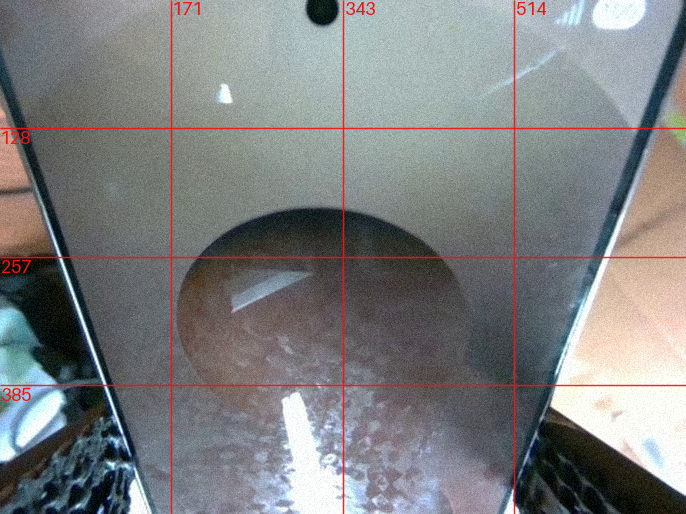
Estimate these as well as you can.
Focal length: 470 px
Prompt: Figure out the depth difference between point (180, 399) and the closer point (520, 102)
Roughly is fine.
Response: 2 cm.

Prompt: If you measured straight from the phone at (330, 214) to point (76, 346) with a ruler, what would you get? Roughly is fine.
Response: 51 cm.

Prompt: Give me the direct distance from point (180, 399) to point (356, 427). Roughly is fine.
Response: 3 cm.

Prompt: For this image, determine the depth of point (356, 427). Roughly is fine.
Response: 8 cm.

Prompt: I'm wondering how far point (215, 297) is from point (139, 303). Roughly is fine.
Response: 1 cm.

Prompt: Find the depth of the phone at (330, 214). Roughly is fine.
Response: 6 cm.

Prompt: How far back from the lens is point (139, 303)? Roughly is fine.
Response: 7 cm.

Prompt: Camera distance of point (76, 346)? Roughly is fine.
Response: 48 cm.

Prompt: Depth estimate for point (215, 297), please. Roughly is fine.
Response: 7 cm.

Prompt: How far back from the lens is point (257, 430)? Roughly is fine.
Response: 8 cm.

